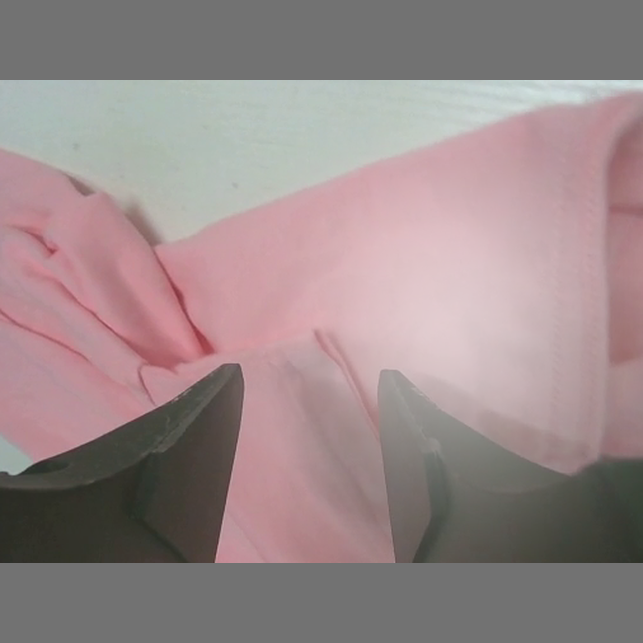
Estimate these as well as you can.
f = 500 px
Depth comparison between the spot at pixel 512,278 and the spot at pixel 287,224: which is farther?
The spot at pixel 287,224.
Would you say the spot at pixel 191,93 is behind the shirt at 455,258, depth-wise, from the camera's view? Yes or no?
Yes.
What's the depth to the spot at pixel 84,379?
About 11.6 inches.
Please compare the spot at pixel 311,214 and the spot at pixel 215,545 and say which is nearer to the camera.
The spot at pixel 215,545.
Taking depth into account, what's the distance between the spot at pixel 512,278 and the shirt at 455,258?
About 0.7 inches.
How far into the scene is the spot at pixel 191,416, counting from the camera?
About 4.1 inches.
